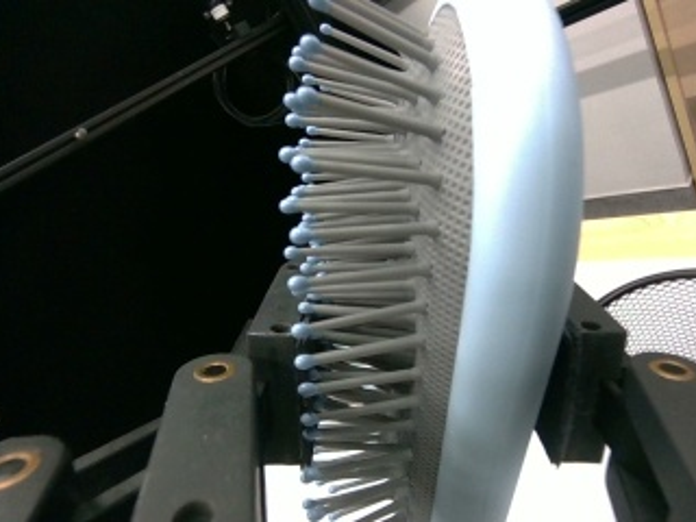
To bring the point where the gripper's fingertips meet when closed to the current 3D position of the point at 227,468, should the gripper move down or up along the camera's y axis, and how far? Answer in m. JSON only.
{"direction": "down", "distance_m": 0.018}

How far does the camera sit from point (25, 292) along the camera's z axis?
106.1 centimetres

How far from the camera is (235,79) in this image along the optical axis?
1.37 metres

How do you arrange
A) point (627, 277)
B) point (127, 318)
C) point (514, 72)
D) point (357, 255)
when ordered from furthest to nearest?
point (127, 318) > point (627, 277) > point (357, 255) > point (514, 72)

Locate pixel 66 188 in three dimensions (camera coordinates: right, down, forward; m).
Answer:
(-0.631, -0.164, 1.097)

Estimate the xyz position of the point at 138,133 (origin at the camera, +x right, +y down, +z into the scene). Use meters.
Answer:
(-0.518, -0.316, 1.200)

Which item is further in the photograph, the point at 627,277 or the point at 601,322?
the point at 627,277

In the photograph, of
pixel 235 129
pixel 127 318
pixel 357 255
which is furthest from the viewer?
pixel 235 129

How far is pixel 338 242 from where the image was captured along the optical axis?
8.4 centimetres

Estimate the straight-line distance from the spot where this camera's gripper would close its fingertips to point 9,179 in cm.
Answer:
115.7

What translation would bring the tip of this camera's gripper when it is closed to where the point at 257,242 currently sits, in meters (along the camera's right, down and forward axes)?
(-0.281, -0.061, 1.317)

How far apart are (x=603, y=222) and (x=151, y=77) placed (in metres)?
1.12

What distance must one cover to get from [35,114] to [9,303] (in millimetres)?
410

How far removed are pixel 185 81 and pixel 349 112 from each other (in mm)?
1276

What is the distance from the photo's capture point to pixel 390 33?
0.253ft

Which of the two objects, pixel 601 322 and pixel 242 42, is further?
pixel 242 42

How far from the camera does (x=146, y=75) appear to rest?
3.911 ft

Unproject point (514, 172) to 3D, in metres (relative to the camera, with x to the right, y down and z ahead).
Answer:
(0.022, -0.011, 0.060)

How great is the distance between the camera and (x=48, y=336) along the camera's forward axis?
1.10 m

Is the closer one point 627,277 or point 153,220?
point 627,277

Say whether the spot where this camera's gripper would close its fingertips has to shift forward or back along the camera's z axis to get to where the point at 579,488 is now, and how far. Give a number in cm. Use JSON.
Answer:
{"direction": "forward", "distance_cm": 14.2}

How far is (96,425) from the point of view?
3.837ft

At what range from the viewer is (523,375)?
66 mm

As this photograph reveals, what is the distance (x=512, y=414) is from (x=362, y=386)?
2.5 cm

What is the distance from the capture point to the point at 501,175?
61 millimetres

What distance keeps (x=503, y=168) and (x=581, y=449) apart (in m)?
0.05

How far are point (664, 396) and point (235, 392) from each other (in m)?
0.06
